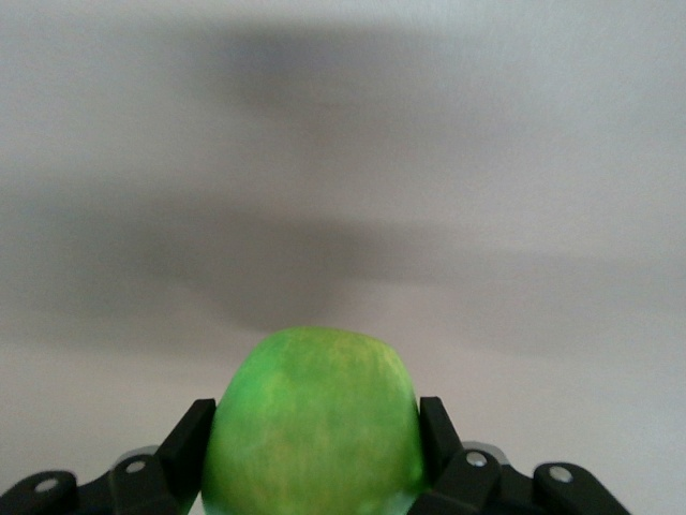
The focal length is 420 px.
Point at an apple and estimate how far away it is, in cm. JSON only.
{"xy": [315, 433], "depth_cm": 11.7}
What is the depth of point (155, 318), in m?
0.294
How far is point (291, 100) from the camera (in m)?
0.212
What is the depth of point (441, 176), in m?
0.227
